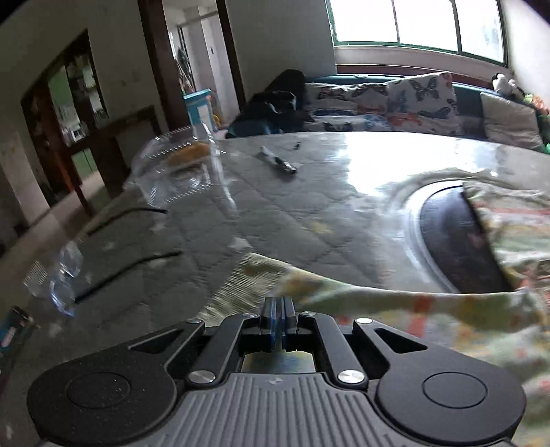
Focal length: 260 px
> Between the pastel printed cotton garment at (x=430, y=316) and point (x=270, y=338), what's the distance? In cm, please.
12.2cm
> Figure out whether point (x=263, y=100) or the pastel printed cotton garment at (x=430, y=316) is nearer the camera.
the pastel printed cotton garment at (x=430, y=316)
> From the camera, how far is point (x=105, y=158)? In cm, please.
237.2cm
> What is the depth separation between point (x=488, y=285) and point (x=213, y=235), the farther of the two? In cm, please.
10.7cm
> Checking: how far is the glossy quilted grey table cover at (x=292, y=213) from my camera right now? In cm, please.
27.1cm
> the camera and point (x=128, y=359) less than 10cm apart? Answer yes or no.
yes
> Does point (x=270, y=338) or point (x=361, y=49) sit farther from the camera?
point (x=361, y=49)
